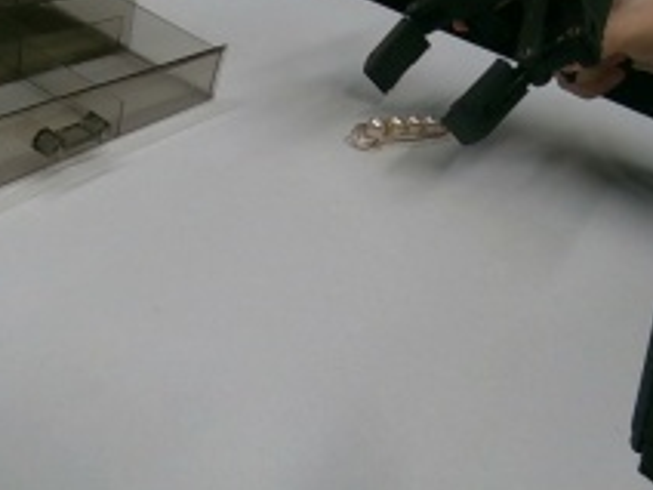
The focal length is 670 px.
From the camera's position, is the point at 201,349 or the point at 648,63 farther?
the point at 648,63

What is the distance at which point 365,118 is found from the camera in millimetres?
407

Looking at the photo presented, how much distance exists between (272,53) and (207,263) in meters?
0.24

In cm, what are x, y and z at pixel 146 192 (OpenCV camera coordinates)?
(-7.7, -2.2, 27.8)

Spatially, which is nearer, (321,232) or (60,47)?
(321,232)

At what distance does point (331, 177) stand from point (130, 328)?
151mm

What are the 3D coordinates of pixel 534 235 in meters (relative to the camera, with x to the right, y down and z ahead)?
(0.103, -0.004, 0.350)

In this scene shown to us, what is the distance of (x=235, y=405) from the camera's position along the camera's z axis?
201 mm

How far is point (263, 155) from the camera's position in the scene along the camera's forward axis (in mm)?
333

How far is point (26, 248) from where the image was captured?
22.8 centimetres

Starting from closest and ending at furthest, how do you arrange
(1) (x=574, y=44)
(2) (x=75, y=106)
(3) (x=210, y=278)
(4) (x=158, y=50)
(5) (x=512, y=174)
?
(3) (x=210, y=278) → (2) (x=75, y=106) → (1) (x=574, y=44) → (4) (x=158, y=50) → (5) (x=512, y=174)

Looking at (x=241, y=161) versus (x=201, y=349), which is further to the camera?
(x=241, y=161)

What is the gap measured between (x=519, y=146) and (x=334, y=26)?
0.607 feet

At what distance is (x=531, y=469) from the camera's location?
21.9 cm

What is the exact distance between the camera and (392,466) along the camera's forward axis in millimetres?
202

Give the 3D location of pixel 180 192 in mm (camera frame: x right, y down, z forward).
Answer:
(-64, -23, 286)

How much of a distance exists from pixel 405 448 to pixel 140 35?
0.878 feet

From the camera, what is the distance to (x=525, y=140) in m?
0.46

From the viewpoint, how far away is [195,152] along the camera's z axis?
31.7 cm

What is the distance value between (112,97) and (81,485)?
18.0cm

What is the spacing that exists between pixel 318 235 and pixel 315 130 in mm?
102

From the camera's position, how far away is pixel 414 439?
21.4 centimetres

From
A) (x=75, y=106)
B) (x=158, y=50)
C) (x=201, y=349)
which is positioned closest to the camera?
(x=201, y=349)
